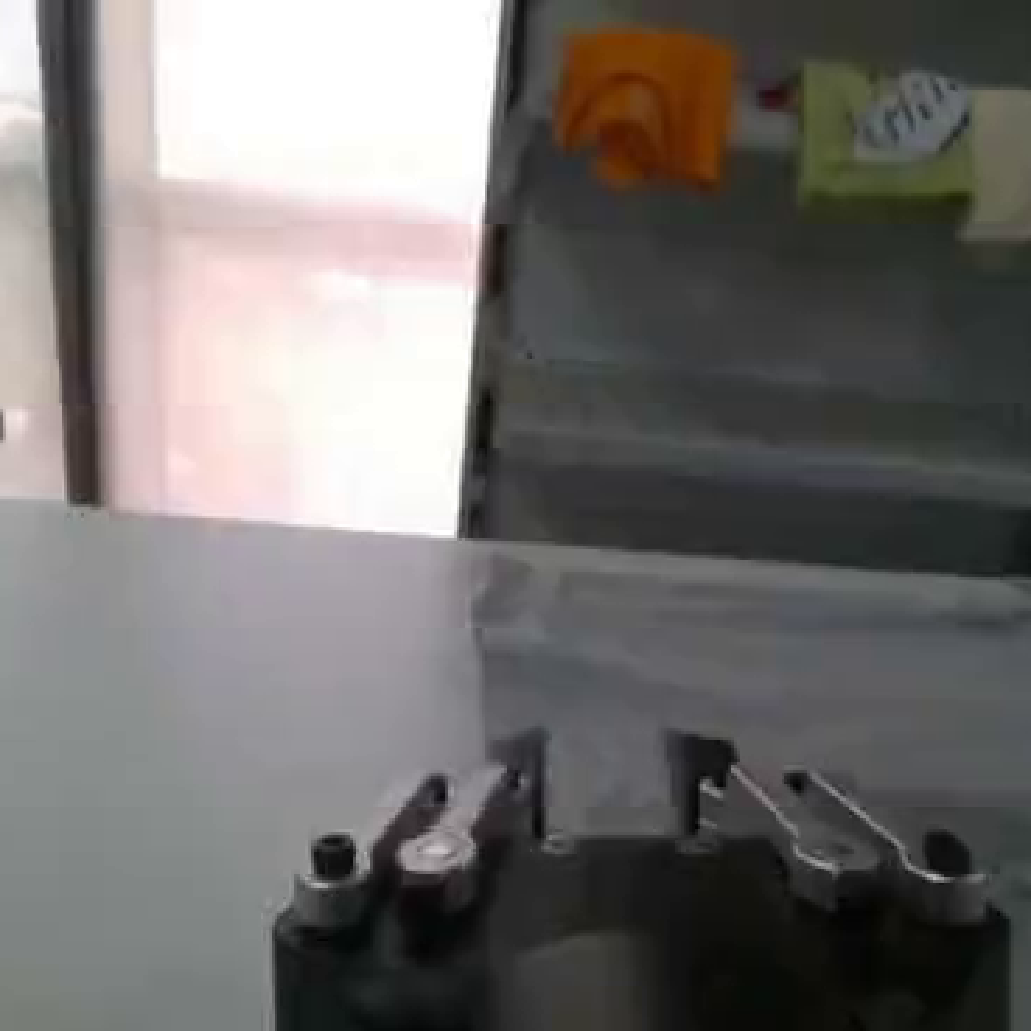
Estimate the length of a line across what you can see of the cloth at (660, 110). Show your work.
True size ≈ 17.8 cm
Opposite edges: (558, 102), (729, 116)
Size in the image = √((729 - 558)² + (116 - 102)²) = 172 px
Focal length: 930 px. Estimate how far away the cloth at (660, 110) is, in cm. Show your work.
Depth = focal length × true size / size in the image = 930 × 17.8 / 172 = 96.2 cm
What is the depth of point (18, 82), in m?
1.48
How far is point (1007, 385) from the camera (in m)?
1.47
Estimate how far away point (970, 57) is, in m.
1.34
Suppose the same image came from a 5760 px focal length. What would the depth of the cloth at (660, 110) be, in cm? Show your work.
Depth = focal length × true size / size in the image = 5760 × 17.8 / 172 = 596.1 cm
